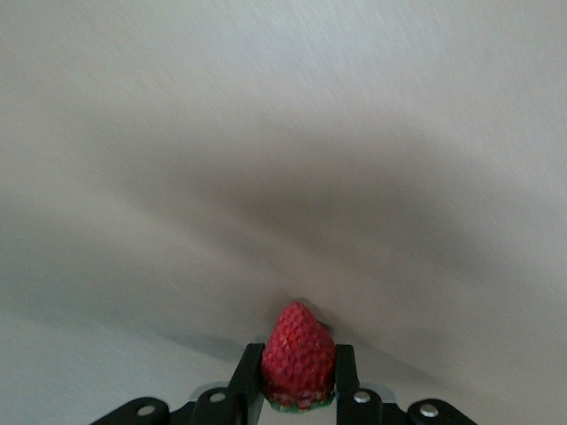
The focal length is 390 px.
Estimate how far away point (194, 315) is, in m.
0.16
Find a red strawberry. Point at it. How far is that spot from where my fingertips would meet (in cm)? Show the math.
Where the fingertips would meet: at (298, 367), depth ≈ 16.4 cm
Red strawberry: at (298, 355), depth ≈ 14.0 cm
Forward = object depth - fingertip depth = 14.0 - 16.4 = -2.4 cm
Right of the fingertips ≈ 0.1 cm
Down from the fingertips ≈ -1.4 cm
Straight-line distance = sqrt(forward^2 + right^2 + down^2) = sqrt((-2.4)^2 + 0.1^2 + (-1.4)^2) = 2.8 cm
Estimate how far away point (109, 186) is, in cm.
14.1
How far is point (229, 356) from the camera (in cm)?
16.3
